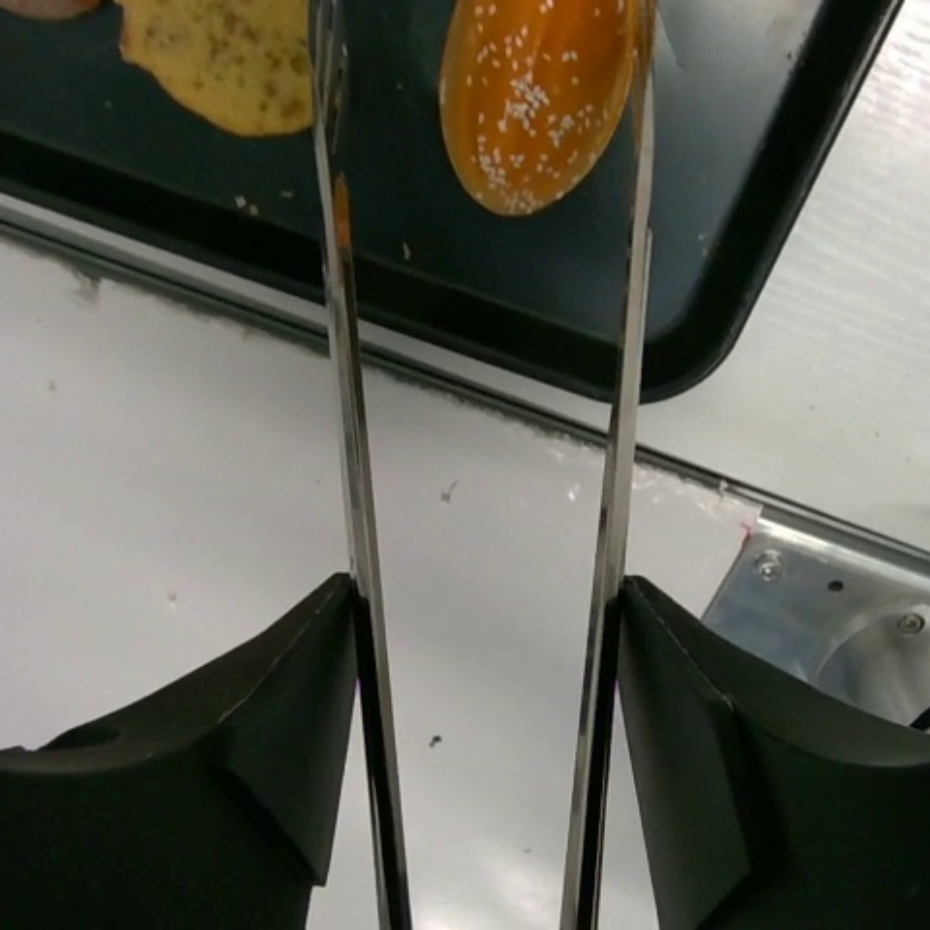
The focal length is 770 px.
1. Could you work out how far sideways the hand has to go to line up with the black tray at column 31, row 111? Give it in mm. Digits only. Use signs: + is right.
-167
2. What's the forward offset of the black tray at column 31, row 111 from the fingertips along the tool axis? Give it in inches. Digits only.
8
